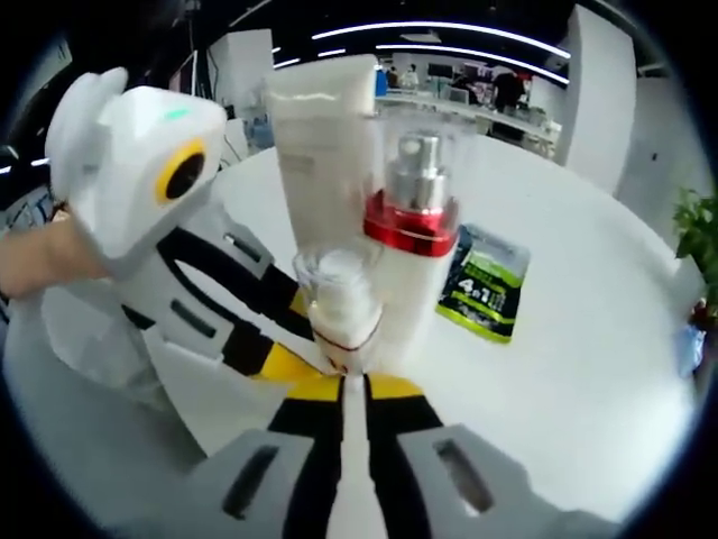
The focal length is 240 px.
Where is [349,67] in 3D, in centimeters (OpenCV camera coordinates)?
(-0.3, -7.1, 6.2)

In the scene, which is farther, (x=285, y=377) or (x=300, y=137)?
(x=285, y=377)

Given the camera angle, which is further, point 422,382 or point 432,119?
point 422,382

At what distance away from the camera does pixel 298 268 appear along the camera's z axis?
0.273ft

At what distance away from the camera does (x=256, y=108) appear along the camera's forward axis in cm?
321.1

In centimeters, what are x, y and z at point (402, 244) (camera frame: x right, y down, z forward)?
(1.6, -0.9, 8.4)

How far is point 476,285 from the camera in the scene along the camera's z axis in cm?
21.7

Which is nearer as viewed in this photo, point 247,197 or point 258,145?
point 247,197

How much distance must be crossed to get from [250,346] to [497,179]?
0.536 meters

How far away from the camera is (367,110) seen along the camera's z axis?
72 millimetres

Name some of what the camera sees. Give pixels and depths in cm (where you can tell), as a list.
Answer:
- white REVITALIFT tube [327, 146]: 8.5 cm
- small clear-capped bottle [342, 301]
- green sachet [484, 294]: 20.9 cm

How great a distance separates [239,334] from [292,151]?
90 millimetres

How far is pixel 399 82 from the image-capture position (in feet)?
12.532

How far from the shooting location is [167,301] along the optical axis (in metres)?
0.084

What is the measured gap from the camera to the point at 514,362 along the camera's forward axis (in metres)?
0.157

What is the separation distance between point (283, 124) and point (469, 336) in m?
0.203

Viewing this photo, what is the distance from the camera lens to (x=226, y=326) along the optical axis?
0.099 m

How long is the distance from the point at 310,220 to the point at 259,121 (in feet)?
13.768
